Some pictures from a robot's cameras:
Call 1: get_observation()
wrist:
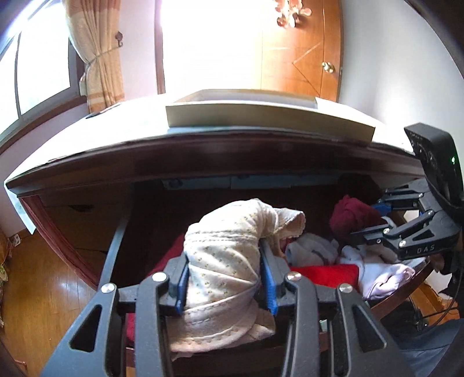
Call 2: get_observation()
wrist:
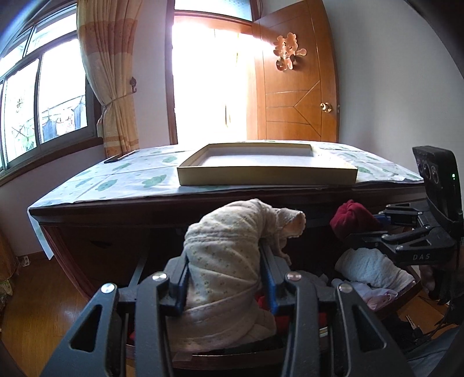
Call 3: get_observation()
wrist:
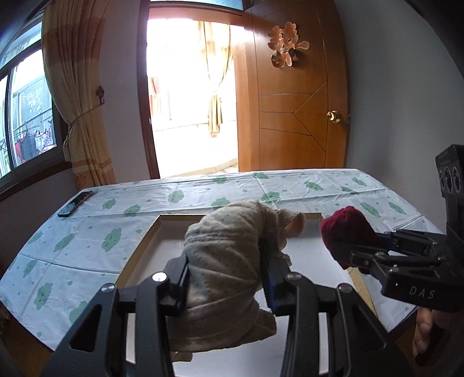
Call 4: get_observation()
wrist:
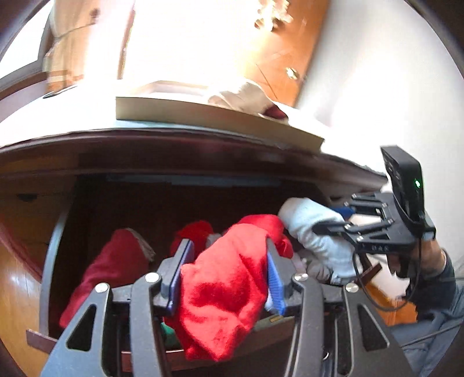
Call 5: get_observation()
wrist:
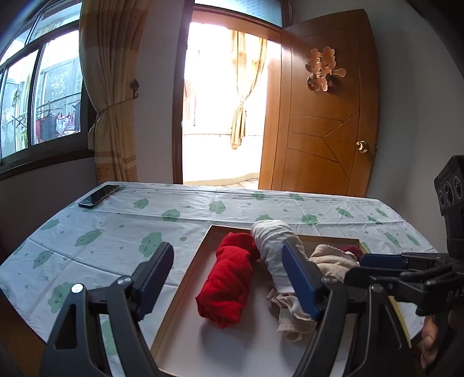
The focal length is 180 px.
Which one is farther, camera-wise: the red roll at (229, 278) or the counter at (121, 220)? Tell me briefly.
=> My answer is the counter.
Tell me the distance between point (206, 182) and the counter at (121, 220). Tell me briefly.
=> Somewhere around 255.9 cm.
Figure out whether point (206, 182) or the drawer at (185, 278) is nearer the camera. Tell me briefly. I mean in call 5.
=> The drawer at (185, 278) is closer.
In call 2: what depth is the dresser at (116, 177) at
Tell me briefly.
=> Estimated at 34.9 cm.
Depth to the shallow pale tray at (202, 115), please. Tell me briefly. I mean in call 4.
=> 18.6 cm, roughly.
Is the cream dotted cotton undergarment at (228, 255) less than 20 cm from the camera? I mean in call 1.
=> Yes.
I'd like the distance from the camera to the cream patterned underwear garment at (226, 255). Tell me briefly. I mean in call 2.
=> Its depth is about 8.4 cm.
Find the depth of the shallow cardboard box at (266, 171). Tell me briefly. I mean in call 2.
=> Somewhere near 24.8 cm.
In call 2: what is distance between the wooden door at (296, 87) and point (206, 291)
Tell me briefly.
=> They're about 132.5 cm apart.
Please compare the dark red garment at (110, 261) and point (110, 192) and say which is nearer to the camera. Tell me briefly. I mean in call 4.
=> The nearer one is the dark red garment at (110, 261).
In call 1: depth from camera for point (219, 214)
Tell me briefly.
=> That's 10.1 cm.
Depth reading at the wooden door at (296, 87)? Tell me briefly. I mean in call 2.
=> About 99.3 cm.
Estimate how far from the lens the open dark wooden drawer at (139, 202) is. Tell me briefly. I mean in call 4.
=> Roughly 26.9 cm from the viewpoint.
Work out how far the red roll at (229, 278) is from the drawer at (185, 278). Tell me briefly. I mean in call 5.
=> 6.1 cm
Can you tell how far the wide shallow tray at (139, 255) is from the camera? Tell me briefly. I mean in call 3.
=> I'd say 23.3 cm.
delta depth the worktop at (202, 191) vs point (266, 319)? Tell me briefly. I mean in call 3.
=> I'd say 38.7 cm.
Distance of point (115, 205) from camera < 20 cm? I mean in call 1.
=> No.
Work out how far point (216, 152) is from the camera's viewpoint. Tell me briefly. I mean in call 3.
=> 291.4 cm.
